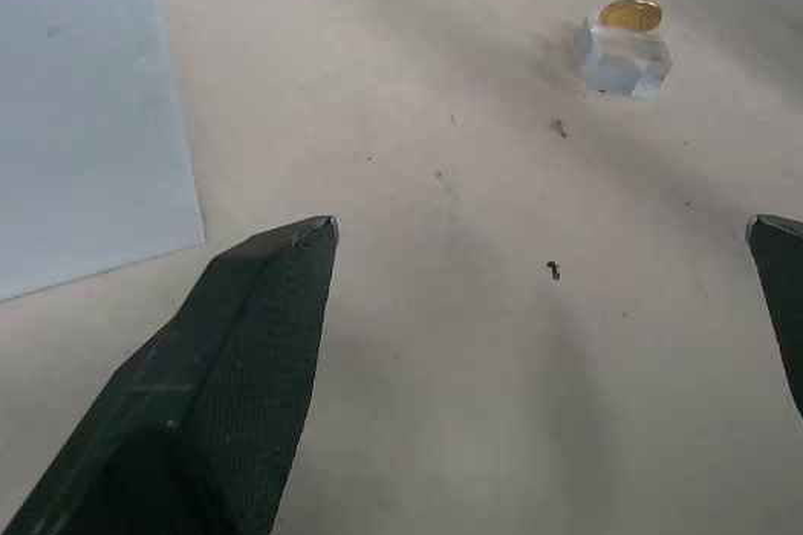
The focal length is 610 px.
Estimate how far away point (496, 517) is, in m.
0.122
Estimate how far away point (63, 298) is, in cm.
12.8
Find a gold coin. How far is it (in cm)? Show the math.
Location: (635, 16)
Endpoints: (600, 16), (661, 16)
Span in the image = 661 - 600 = 61 px
Real span: about 2.2 cm
Distance from the camera = focal length * real span / span in the image = 610 * 2.2 / 61 = 22.0 cm
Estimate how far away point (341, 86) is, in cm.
18.4
